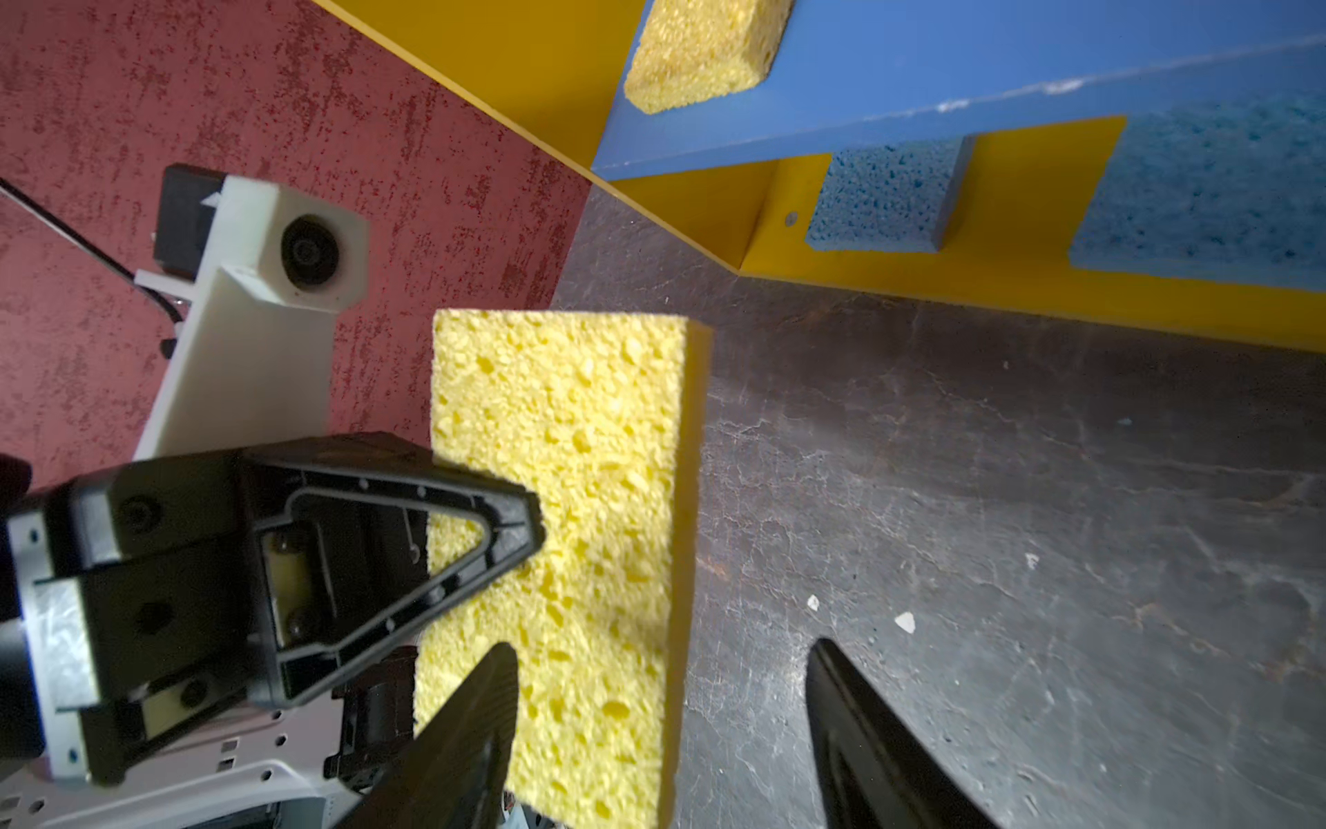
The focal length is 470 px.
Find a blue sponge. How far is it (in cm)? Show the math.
Position in the image: (886, 202)
Opposite edges: (820, 192), (957, 194)
Size in the image = √((957 − 820)² + (194 − 192)²) = 137 px
Actual size ≈ 7.4 cm
Depth = focal length × actual size / size in the image = 470 × 7.4 / 137 = 25.4 cm
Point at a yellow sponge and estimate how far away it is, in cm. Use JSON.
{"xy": [706, 50], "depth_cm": 16.7}
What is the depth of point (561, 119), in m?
0.244
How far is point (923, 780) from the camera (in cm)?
6.1
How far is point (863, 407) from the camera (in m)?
0.260
